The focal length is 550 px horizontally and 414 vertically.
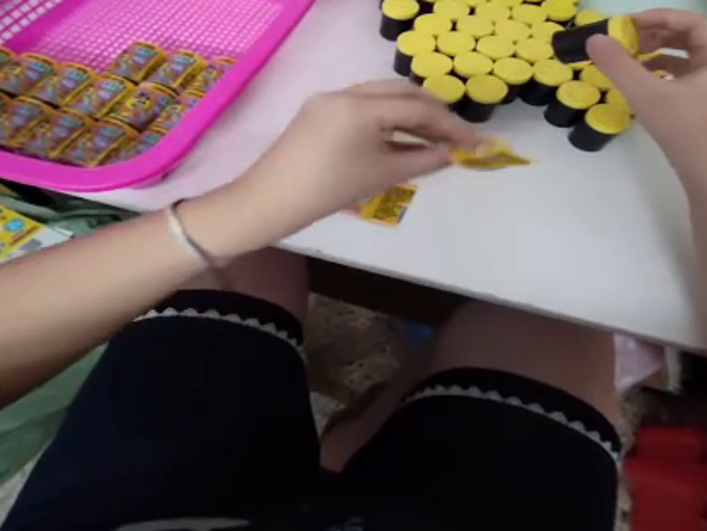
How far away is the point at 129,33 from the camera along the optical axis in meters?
0.42

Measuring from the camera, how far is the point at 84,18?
421 mm

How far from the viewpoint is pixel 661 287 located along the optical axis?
372mm

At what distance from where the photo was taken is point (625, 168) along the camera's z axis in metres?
0.40

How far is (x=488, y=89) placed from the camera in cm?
36.9

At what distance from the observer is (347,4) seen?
0.46m

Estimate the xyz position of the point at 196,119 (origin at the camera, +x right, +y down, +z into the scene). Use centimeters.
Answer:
(-8.8, -10.4, 29.4)

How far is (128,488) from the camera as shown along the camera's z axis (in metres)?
0.52

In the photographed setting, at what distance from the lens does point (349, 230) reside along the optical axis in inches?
14.52

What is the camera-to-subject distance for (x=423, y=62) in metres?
0.38

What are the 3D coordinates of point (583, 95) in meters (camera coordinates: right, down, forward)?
(0.171, -0.159, 0.369)
